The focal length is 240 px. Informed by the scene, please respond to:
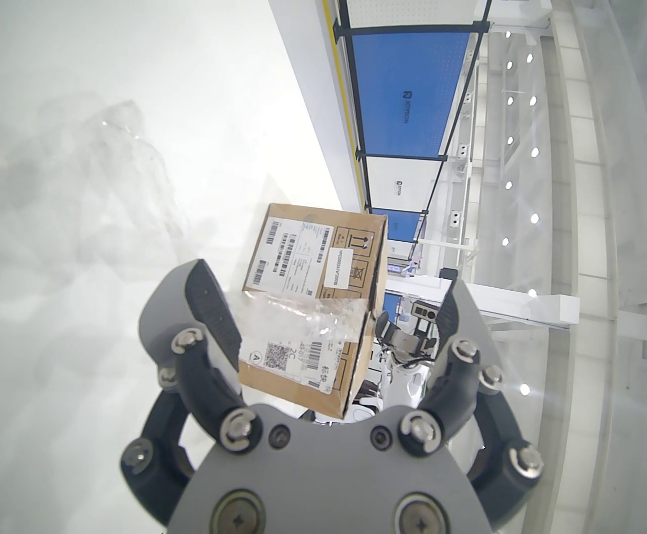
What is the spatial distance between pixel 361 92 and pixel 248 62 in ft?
8.808

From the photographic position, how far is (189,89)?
0.624ft

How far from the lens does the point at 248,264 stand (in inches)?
12.51

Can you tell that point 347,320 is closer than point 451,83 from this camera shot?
Yes

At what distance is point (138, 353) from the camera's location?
0.190m

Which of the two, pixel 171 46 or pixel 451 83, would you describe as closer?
pixel 171 46

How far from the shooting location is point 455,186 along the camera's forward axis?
623.3 centimetres

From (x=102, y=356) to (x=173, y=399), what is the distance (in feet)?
0.473

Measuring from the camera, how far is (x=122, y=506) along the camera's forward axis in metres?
0.188

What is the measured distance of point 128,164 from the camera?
0.159 m

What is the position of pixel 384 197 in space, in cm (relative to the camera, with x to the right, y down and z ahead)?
(90.9, -115.4, 403.6)

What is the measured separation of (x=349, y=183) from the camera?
317.8cm

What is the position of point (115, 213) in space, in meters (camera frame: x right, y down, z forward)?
(-0.147, -0.036, 0.158)

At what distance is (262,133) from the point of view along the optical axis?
0.294 m

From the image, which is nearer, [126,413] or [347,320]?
[126,413]

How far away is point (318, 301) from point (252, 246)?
0.381 ft

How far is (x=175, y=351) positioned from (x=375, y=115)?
3.072 metres

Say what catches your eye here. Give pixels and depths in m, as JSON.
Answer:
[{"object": "box", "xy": [318, 253], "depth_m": 0.304}]
